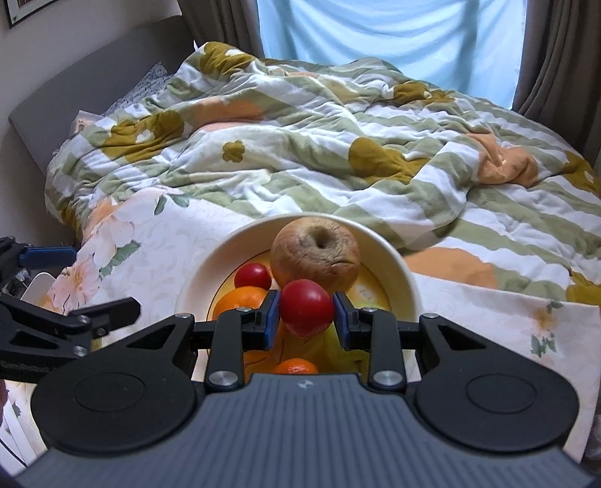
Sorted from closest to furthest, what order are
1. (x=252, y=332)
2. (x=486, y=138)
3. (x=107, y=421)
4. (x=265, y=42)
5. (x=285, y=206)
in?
(x=107, y=421) → (x=252, y=332) → (x=285, y=206) → (x=486, y=138) → (x=265, y=42)

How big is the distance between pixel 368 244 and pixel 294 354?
0.111 m

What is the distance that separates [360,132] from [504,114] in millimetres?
623

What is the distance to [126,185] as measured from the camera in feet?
2.337

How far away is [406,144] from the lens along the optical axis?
2.207 feet

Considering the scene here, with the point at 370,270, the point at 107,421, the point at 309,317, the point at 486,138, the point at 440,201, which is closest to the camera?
the point at 107,421

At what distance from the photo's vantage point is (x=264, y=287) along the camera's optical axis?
0.744 feet

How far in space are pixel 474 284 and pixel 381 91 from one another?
71.9 centimetres

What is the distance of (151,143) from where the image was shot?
81.6 cm

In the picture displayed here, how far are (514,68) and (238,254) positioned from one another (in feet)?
4.414

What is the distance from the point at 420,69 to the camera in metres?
1.047

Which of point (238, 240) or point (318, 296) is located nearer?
point (318, 296)

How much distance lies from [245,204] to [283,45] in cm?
117.2

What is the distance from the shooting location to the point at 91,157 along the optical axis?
72.4cm

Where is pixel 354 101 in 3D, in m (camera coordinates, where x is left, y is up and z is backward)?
(-0.158, 0.409, -0.814)

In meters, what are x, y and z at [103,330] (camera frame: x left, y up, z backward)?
(0.107, -0.053, -0.114)

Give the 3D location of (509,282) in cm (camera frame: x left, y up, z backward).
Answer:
(-32.6, -8.2, -35.0)

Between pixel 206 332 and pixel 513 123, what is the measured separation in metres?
1.057

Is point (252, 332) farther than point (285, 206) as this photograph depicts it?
No

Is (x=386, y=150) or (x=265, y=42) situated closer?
(x=386, y=150)

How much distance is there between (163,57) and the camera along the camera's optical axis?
1123 mm

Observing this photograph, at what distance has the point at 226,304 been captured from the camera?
190 mm

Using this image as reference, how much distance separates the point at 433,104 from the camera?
75.8 centimetres
